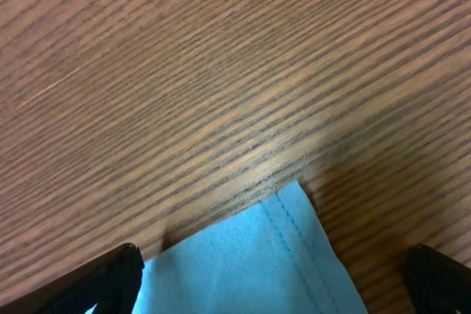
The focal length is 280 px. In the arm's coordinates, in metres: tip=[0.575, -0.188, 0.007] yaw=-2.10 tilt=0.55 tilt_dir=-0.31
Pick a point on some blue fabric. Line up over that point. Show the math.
Blue fabric: pixel (256, 265)
Spot straight below the gripper: (276, 253)
Gap right in the image ≈ -0.007 m
Gap up in the image ≈ -0.005 m
Image right, in the arm's axes = (cos(yaw), sin(yaw)) = (cos(-2.10), sin(-2.10)) = (-0.505, -0.863)
Image up, in the arm's axes = (-sin(yaw), cos(yaw)) = (0.863, -0.505)
Move = gap right × image right + gap up × image up = -0.007 × (-0.505, -0.863) + (-0.005) × (0.863, -0.505) = (-0.001, 0.009) m
New position = tip + move = (0.575, -0.188) + (-0.001, 0.009) = (0.574, -0.179) m
Distance to move = √((-0.001)² + 0.009²) = 0.009 m
Already lined up (within 0.02 m)? 0.009 < 0.02, so yes
